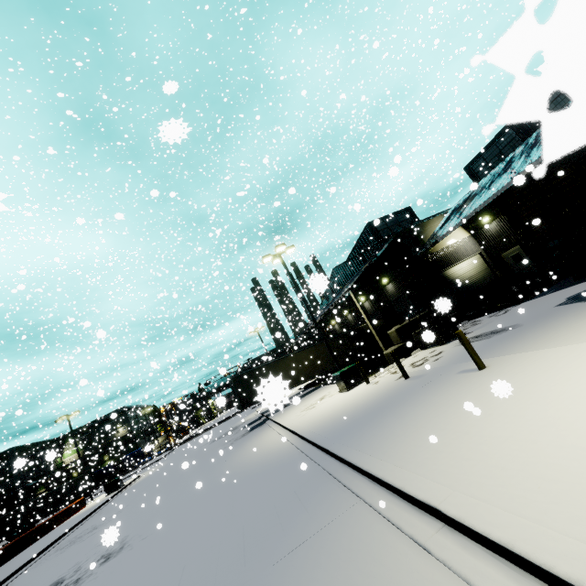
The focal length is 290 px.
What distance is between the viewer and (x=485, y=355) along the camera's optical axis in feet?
32.2

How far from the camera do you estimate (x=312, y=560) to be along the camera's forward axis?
4453mm

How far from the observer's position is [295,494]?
714 centimetres

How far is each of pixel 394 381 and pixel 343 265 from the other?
66.3ft

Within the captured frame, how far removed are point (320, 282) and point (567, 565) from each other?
3.04m

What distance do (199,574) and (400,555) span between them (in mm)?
4480

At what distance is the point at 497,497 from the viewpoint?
3.40 m

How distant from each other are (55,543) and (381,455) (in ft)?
80.9

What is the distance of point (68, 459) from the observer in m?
72.9

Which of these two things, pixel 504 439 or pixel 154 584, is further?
pixel 154 584

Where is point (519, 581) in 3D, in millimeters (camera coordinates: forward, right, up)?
(2619, 2026, -2582)

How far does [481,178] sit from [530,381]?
2424cm

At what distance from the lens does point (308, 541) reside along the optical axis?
500 cm

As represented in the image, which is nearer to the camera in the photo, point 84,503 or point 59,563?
point 59,563

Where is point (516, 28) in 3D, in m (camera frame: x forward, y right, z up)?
(0.23, 0.18, 0.21)

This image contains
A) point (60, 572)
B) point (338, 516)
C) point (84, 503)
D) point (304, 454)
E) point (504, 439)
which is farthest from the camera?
point (84, 503)

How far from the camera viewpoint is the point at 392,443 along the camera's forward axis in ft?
21.0

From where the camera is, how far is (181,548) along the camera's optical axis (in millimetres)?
7527

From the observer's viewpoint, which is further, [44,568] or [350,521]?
[44,568]

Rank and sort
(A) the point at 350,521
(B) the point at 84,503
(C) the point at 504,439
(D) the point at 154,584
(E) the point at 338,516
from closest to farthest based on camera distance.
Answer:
1. (C) the point at 504,439
2. (A) the point at 350,521
3. (E) the point at 338,516
4. (D) the point at 154,584
5. (B) the point at 84,503

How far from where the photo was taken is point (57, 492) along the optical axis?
46.0 metres

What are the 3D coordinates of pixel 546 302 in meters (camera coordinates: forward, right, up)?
(12.95, 11.19, -0.42)

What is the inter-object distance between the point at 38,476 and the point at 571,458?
91.0 meters
